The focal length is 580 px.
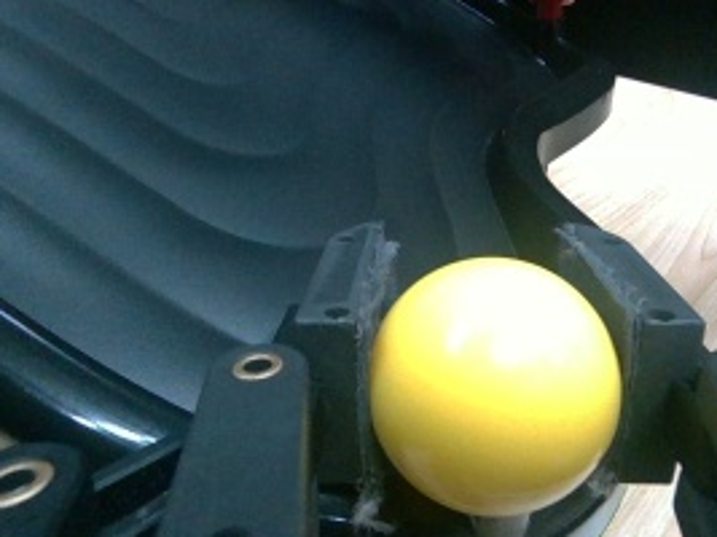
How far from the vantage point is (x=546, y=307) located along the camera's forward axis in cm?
7.8

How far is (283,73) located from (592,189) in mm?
234

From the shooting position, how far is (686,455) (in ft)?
0.232

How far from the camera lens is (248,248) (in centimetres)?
16.4

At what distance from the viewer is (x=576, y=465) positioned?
72mm

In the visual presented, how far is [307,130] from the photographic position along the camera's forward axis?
0.664ft

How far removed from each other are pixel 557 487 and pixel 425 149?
5.88 inches

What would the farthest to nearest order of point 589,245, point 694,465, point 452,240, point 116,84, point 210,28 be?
1. point 210,28
2. point 116,84
3. point 452,240
4. point 589,245
5. point 694,465

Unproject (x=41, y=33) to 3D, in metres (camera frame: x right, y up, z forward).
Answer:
(-0.108, 0.081, 0.210)

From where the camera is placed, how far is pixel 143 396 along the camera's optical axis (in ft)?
0.302

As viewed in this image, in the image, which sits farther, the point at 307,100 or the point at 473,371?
the point at 307,100

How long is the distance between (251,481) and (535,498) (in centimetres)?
3.8

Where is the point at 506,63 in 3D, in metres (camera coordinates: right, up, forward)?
(0.066, 0.092, 0.255)

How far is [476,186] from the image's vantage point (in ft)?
0.627

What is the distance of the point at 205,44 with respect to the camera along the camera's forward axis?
22.6 cm

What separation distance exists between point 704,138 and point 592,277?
1.361 feet

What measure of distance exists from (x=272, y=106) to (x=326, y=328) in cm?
14.9

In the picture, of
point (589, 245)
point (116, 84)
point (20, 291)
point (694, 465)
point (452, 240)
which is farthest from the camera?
point (116, 84)

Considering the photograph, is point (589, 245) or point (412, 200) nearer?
point (589, 245)

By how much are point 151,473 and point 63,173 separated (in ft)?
0.414

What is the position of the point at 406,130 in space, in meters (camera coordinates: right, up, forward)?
(0.018, 0.050, 0.210)

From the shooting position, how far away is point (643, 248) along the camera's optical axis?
12.35 inches

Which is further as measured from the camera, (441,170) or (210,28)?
(210,28)
